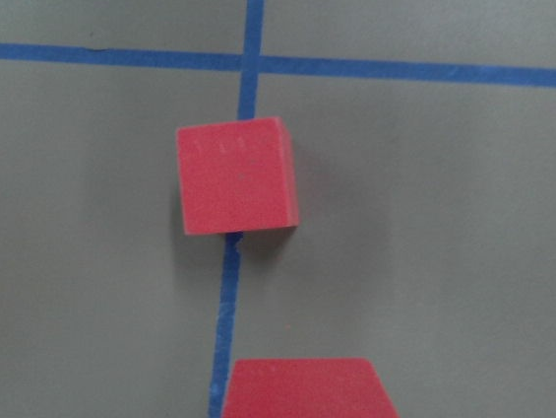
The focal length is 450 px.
point [207, 360] z-depth: 26 cm
point [370, 168] distance to camera: 25 cm
point [525, 143] z distance from camera: 24 cm
